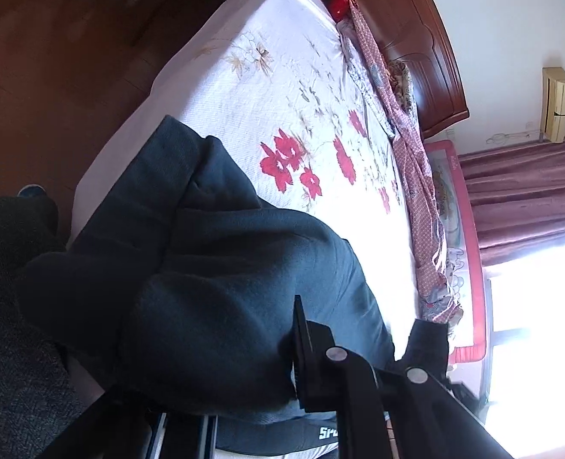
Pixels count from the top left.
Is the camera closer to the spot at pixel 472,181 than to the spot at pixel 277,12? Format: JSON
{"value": false}

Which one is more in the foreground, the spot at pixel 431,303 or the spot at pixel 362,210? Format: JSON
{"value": "spot at pixel 362,210"}

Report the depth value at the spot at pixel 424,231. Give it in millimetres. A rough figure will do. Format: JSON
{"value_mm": 1017}

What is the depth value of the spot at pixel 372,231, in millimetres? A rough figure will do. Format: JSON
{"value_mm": 551}

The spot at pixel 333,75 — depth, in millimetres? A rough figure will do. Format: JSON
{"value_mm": 592}

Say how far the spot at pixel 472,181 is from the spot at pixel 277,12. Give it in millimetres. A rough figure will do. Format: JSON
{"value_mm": 2667}

